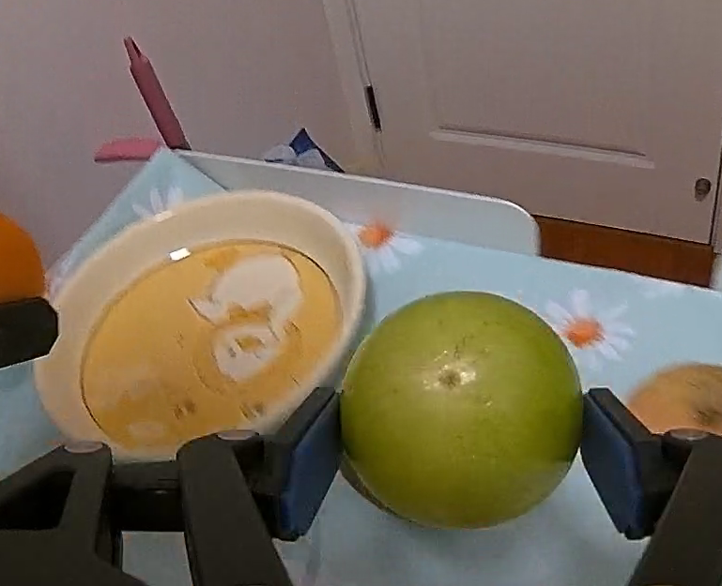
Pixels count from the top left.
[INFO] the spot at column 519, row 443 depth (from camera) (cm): 11.7
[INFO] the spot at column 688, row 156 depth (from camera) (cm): 122.6
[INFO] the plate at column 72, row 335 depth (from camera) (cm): 40.8
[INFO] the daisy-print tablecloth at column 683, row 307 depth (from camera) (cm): 34.4
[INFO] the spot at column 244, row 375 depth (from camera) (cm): 37.6
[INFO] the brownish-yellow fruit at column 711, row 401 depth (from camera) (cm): 24.0
